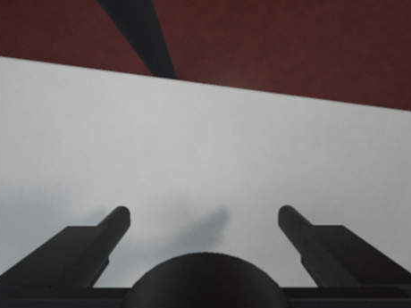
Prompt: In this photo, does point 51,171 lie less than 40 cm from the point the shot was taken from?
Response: yep

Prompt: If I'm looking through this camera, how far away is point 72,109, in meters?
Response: roughly 0.220 m

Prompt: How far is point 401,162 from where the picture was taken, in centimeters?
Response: roughly 24.6 cm

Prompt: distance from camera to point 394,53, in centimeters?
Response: roughly 116.0 cm

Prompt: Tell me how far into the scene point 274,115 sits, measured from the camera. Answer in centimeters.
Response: roughly 23.2 cm

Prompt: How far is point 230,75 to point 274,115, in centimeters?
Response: roughly 97.0 cm

